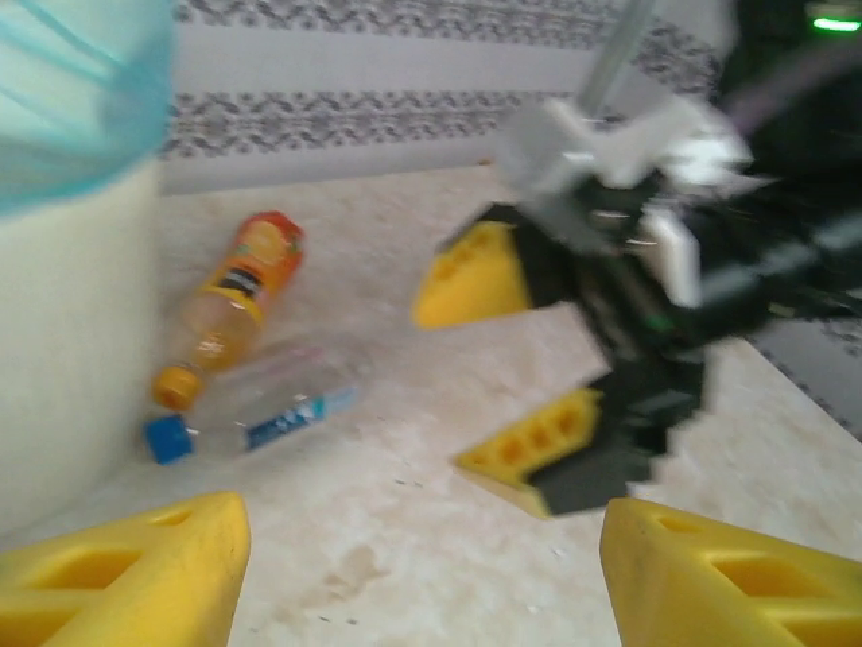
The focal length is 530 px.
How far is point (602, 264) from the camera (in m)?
0.20
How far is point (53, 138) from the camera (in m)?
0.17
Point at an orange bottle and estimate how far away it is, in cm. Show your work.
Position in the image: (222, 317)
Endpoints: (197, 292), (257, 334)
Size in pixels = sqrt((257 - 197)^2 + (334 - 292)^2) = 73 px
Real size ≈ 5.5 cm
Distance from the camera = focal length * real size / size in pixels = 530 * 5.5 / 73 = 39.9 cm
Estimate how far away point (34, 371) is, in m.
0.23
